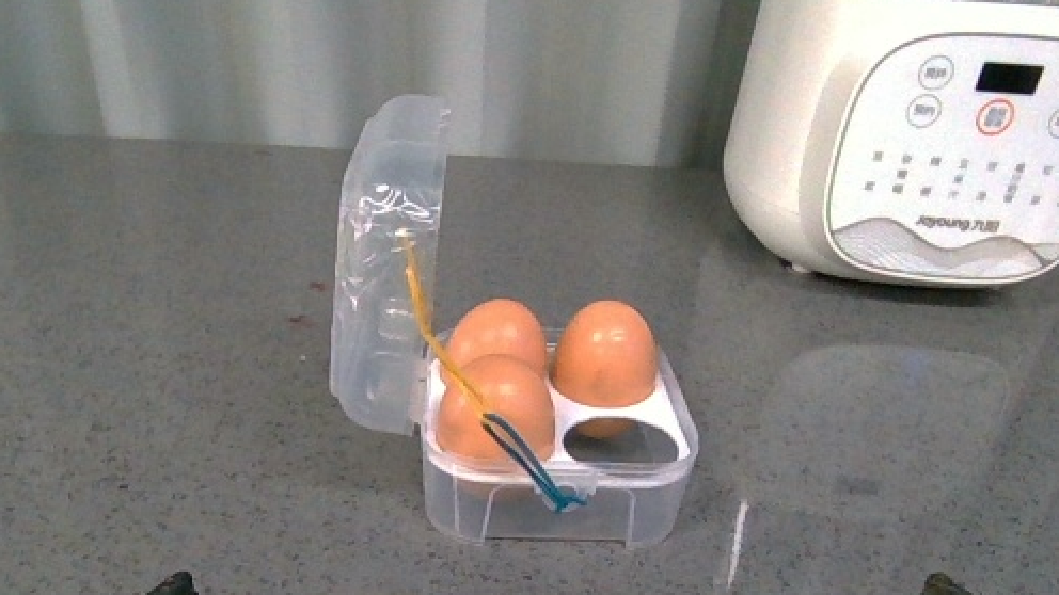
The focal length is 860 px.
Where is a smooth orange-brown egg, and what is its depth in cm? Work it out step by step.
Pixel: (605, 355)
Edges: (604, 301), (604, 406)
Apparent size = 406 - 301 = 105 px
Actual size ≈ 4.3 cm
Depth = focal length · actual size / apparent size = 860 · 4.3 / 105 = 35.2 cm
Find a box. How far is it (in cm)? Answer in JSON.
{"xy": [628, 478], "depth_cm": 28.8}
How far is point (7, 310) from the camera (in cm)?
44.6
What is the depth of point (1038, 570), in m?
0.31
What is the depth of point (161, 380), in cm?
39.3
